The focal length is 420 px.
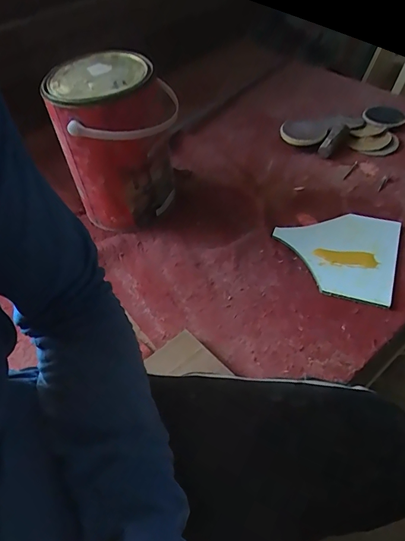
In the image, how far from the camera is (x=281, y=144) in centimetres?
83.8

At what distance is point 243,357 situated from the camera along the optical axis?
0.576 metres

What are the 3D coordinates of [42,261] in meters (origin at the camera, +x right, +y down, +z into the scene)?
(-0.118, -0.007, 0.310)

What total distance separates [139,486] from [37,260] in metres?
0.175

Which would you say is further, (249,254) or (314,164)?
(314,164)

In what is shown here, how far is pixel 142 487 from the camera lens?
11.41 inches

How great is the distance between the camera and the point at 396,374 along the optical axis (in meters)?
1.321

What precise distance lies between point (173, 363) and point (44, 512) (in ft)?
1.012

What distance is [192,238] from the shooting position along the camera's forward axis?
70.9cm

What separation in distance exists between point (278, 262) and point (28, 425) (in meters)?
0.459

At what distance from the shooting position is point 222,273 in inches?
26.60

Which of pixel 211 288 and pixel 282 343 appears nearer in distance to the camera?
pixel 282 343

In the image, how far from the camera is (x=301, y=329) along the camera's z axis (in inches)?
23.66

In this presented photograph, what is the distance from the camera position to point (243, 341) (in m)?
0.591

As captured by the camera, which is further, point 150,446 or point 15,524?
point 150,446

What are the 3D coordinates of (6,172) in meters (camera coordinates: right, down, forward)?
(-0.125, -0.063, 0.268)

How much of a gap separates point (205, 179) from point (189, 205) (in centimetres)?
8.4

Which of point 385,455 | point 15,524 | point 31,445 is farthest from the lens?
point 385,455

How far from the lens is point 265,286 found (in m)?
0.656

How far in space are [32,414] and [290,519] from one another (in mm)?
264

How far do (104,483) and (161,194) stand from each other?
52.1 cm

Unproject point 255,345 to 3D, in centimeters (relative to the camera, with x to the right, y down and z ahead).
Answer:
(7.4, 10.5, 58.7)

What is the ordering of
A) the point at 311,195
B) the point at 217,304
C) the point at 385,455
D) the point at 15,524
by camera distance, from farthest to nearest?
the point at 311,195, the point at 217,304, the point at 385,455, the point at 15,524
